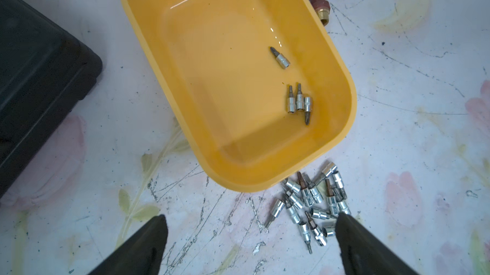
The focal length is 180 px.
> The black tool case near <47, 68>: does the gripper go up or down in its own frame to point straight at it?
Move the gripper up.
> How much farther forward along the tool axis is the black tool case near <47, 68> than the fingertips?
Roughly 102 millimetres.
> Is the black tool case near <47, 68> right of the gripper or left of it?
The answer is left.
